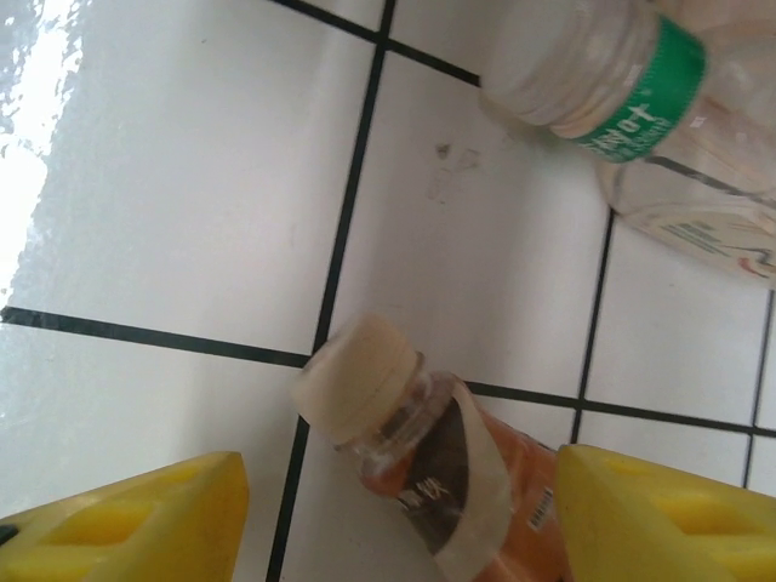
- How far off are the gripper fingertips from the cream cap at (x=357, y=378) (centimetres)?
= 2.6
